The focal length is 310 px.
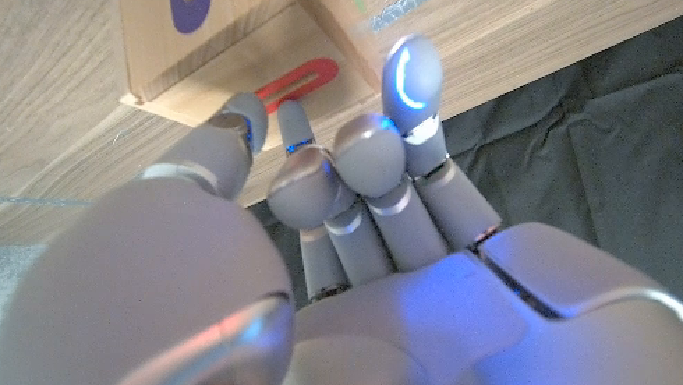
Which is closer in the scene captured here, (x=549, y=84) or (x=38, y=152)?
(x=38, y=152)

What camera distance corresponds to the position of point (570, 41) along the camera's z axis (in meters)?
0.352

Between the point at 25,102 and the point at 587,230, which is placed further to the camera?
the point at 587,230

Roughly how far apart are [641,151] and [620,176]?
38 millimetres

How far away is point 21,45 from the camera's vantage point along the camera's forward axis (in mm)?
204

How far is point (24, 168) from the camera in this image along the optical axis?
12.61 inches

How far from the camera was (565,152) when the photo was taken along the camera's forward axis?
1.441 feet

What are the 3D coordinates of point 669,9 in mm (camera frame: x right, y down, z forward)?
(368, -188, 333)

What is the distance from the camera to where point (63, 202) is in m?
0.413

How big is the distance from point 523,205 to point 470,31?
28.4 centimetres

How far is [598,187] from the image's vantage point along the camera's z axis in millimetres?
417

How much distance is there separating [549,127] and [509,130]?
55 mm

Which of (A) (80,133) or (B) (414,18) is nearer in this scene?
(B) (414,18)

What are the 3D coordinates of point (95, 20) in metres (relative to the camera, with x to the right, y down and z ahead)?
(-0.147, -0.094, 0.199)

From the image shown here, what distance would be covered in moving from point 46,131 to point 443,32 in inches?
13.87

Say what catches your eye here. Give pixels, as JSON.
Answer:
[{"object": "wooden box", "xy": [201, 29]}]

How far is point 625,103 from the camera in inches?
16.11

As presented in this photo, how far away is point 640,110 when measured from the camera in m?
0.402
